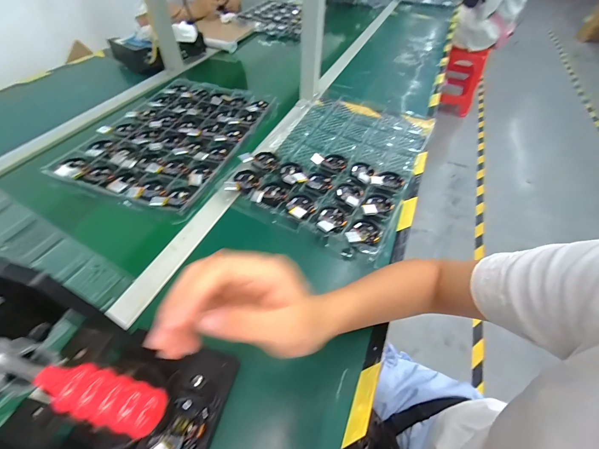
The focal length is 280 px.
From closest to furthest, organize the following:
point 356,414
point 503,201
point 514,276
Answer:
point 514,276 → point 356,414 → point 503,201

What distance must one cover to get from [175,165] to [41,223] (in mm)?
230

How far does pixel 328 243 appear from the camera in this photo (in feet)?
1.389

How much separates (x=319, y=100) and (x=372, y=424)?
70.0 cm

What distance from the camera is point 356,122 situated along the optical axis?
669mm

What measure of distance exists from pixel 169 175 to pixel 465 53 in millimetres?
2580

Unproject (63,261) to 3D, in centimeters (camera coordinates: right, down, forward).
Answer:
(-34.2, 5.4, 40.0)

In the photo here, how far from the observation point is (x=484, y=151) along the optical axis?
198.7 cm

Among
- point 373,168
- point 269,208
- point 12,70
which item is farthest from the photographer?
point 12,70

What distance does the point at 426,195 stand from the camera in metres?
1.602

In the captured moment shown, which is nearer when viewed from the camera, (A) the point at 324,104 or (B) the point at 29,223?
(B) the point at 29,223

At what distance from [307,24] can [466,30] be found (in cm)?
188.1

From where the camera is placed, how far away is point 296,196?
1.612ft

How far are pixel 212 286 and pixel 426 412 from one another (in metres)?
0.436

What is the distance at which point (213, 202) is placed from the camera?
0.475 meters

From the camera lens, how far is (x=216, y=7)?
3.851ft

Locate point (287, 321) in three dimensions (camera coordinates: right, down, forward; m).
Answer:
(-0.008, 0.064, 0.182)

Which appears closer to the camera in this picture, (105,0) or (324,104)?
(324,104)

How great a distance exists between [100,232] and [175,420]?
13.36 inches

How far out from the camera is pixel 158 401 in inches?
5.57

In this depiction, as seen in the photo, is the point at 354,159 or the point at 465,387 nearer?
the point at 465,387

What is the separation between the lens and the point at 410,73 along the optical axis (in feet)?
3.092

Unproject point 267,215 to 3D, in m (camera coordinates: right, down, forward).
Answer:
(-0.053, -0.015, 0.457)
